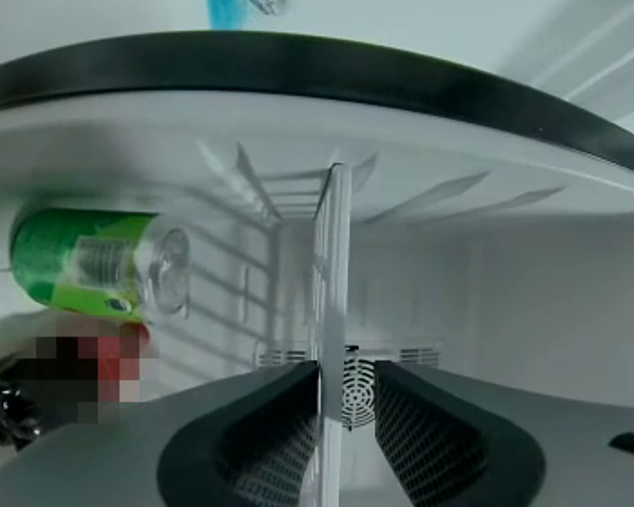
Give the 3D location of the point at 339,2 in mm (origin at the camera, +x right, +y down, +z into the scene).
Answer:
(37, -597, 496)

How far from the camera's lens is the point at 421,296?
0.819ft

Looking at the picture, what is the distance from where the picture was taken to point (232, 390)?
86 mm

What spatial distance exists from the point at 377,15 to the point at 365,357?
0.75 metres

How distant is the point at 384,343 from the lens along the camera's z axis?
0.25 meters

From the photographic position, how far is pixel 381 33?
1.920ft

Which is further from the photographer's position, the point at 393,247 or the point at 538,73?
the point at 538,73

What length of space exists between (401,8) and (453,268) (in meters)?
0.67

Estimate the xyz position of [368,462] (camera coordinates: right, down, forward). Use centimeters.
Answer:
(4.9, 22.8, 25.7)

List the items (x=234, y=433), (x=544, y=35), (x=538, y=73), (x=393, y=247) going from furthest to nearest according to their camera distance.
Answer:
1. (x=538, y=73)
2. (x=544, y=35)
3. (x=393, y=247)
4. (x=234, y=433)

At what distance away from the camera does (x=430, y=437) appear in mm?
72

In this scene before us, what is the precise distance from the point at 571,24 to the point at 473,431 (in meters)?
0.96

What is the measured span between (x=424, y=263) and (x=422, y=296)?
3.2 cm

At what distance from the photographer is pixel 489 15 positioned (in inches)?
17.94

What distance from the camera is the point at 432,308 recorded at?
0.25 m

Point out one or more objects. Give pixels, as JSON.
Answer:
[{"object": "shelf", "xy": [332, 286]}, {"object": "green can", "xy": [89, 263]}]

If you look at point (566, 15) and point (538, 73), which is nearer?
point (566, 15)

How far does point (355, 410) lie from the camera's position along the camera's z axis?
0.859 feet
